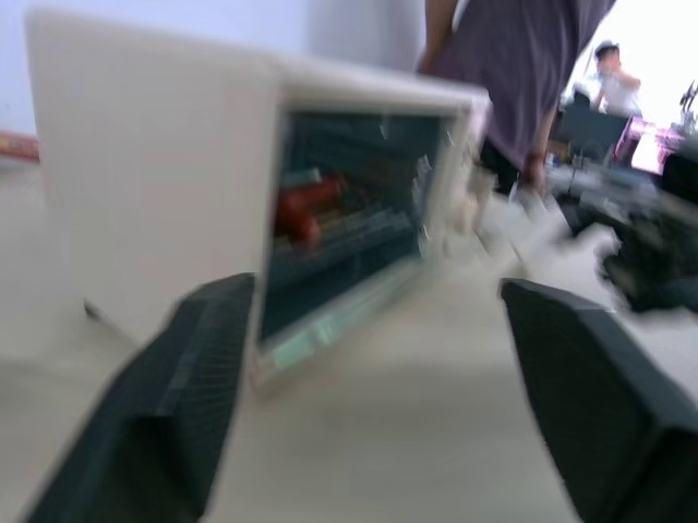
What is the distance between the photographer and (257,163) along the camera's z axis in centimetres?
16.9

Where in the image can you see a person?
(514, 75)

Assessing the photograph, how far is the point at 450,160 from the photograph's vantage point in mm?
420

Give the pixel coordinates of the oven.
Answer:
(152, 165)

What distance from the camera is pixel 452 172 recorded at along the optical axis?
424 millimetres

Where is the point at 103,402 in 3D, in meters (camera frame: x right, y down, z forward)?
(-0.035, 0.020, 0.061)

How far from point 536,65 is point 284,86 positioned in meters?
1.024

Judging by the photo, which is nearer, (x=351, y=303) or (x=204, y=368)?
(x=204, y=368)

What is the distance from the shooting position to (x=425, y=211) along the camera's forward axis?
450 millimetres

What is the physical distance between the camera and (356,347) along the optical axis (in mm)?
351

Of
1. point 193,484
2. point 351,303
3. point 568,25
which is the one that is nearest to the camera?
point 193,484

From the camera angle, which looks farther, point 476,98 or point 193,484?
point 476,98

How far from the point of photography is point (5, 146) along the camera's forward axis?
1.668 ft

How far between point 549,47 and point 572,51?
66mm

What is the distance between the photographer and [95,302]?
295 mm

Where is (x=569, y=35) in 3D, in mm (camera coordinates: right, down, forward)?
(516, -534, 991)

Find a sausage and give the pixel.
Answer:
[307, 207]

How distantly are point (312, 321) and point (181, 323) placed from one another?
0.735 ft

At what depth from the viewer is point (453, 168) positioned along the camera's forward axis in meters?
0.423

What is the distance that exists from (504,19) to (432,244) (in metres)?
0.771
